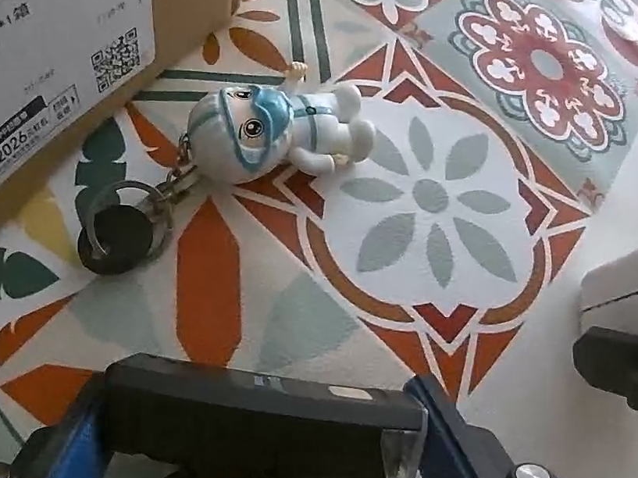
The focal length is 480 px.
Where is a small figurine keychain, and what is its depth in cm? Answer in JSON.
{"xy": [247, 127], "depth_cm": 11.9}
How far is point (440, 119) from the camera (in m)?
0.152
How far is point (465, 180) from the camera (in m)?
0.145
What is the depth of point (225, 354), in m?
0.128
